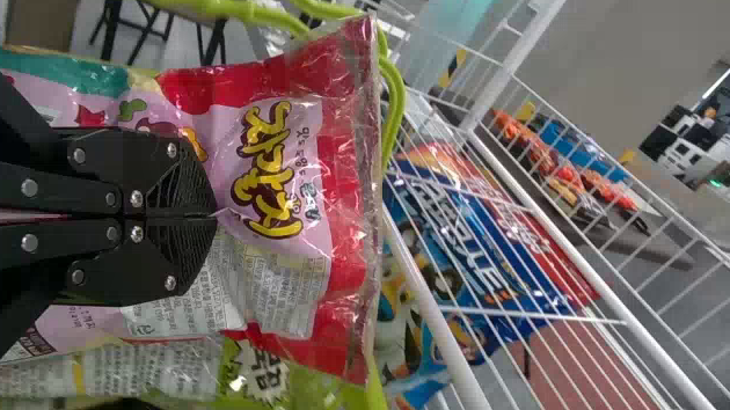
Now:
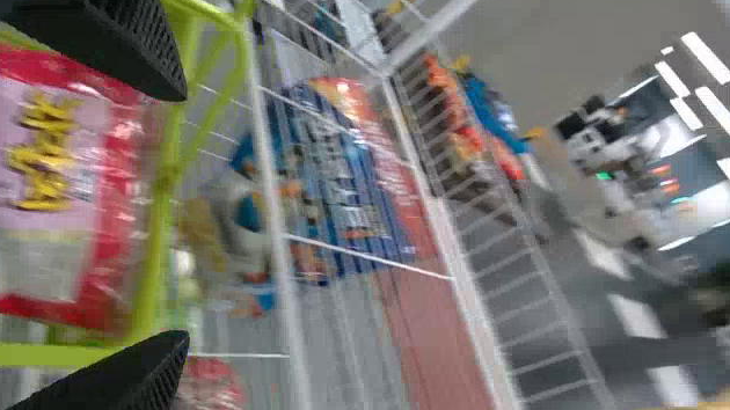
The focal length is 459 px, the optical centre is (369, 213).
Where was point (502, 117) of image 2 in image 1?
[590, 148]
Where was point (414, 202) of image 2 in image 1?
[550, 247]
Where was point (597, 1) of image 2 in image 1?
[651, 8]
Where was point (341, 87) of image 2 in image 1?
[432, 150]
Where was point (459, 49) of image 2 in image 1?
[525, 98]
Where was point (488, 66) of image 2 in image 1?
[556, 105]
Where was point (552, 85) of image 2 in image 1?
[630, 103]
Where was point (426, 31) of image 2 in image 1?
[504, 74]
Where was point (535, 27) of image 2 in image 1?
[593, 53]
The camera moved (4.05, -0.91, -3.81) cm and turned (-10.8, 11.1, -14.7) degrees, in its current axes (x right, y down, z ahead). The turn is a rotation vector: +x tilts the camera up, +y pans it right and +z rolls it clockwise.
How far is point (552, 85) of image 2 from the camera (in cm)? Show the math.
In image 1: (630, 103)
Lens distortion: small
Corrected for the turn = (630, 103) rotated by (10.8, -11.1, 14.7) degrees = (561, 80)
Shift in x = 561 - 552 = 9 px, too small to triangulate
Depth ≈ 218.1 cm
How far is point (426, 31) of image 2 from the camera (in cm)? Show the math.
In image 1: (504, 74)
Lens distortion: small
Corrected for the turn = (504, 74) rotated by (10.8, -11.1, 14.7) degrees = (461, 12)
Shift in x = 461 - 426 = 35 px
Pixels from centre = 461 - 369 = 92 px
Depth = (focal length × move right - pixels from centre × move ahead) / shift = (459 × 4.05 - 92 × (-3.81)) / 35 = (1858.95 - (-350.52)) / 35 = 2209.47 / 35 = 63.1 cm
